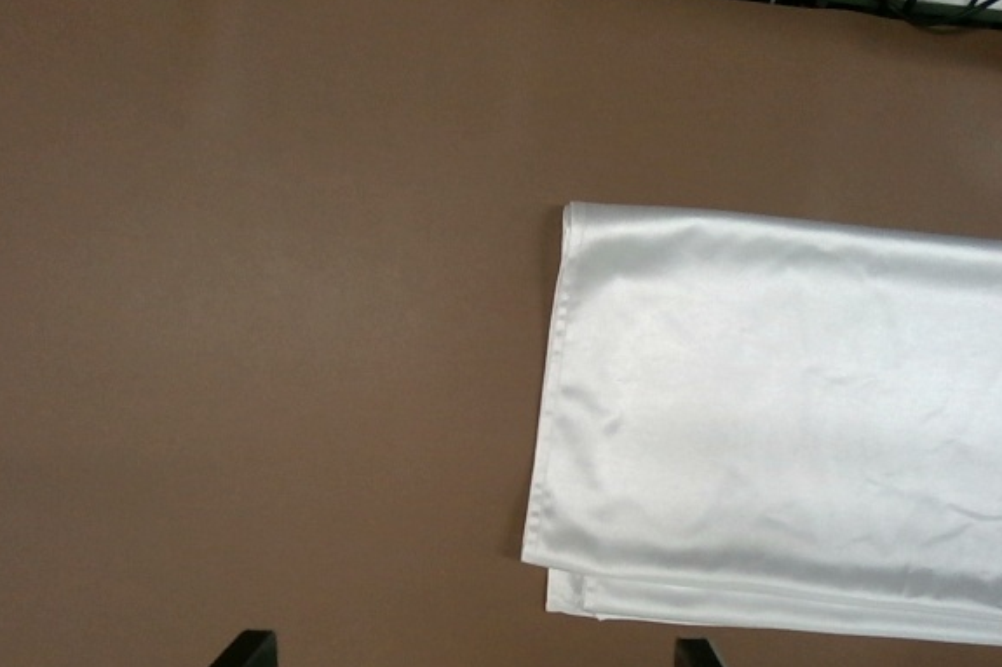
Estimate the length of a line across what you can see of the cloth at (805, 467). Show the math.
True size: about 35.2 cm
Endpoints: (795, 627), (822, 224)
Apparent size = sqrt((822 - 795)^2 + (627 - 224)^2) = 404 px
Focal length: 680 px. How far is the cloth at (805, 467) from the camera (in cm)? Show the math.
Distance = focal length * true size / apparent size = 680 * 35.2 / 404 = 59.2 cm
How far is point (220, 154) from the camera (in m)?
0.566
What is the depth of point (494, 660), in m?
0.602
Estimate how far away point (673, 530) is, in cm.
58.9
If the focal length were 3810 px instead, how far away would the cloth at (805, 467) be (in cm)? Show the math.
Distance = focal length * true size / apparent size = 3810 * 35.2 / 404 = 332.0 cm
